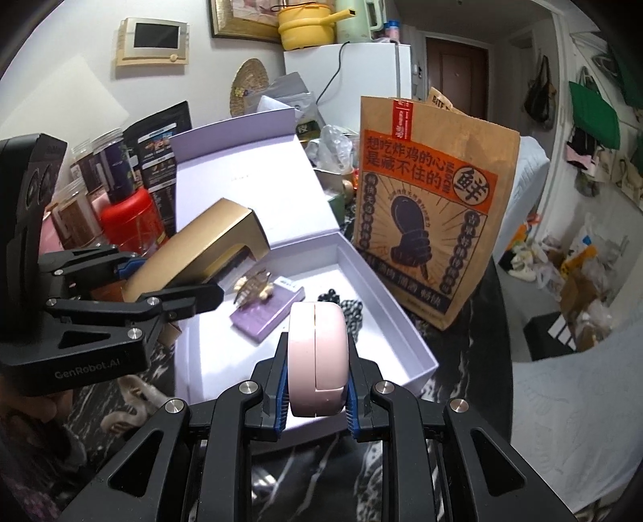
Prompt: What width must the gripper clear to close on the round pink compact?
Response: ~2.0 centimeters

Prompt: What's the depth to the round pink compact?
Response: ~8.2 centimeters

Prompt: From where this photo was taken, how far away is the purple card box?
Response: ~28.2 centimeters

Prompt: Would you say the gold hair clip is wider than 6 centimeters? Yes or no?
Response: no

